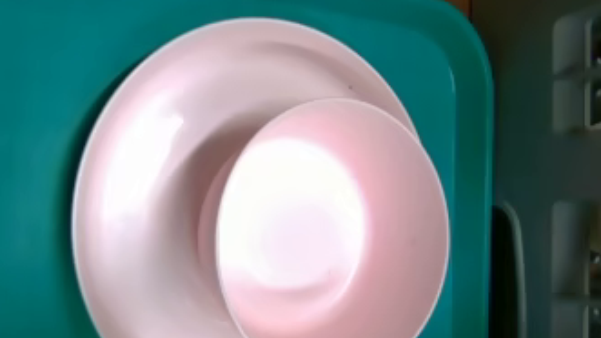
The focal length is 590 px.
distance the surface at (200, 306) to the surface at (540, 29):
235 mm.
3D distance between the surface at (516, 262) and the surface at (394, 100):
117 mm.
the surface at (200, 306) depth:
261 mm.
